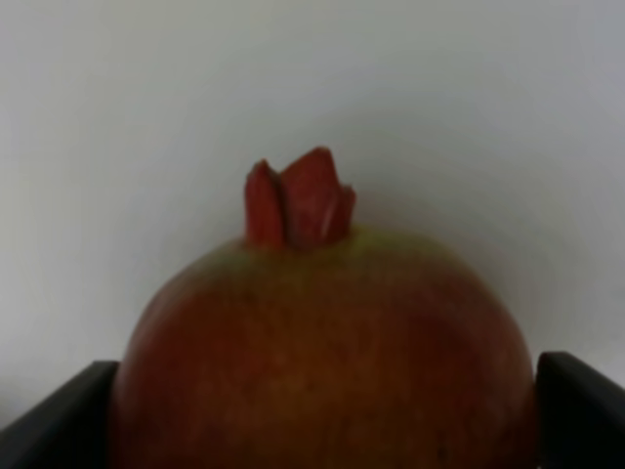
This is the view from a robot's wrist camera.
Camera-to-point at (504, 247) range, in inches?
5.9 inches.

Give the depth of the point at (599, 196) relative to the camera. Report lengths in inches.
5.7 inches.

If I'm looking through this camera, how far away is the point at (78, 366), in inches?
6.4 inches.

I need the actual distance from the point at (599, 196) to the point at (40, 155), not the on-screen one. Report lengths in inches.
5.5 inches.

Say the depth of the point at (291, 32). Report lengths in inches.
5.7 inches.

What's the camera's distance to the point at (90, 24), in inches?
5.8 inches.

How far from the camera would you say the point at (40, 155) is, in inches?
6.0 inches.

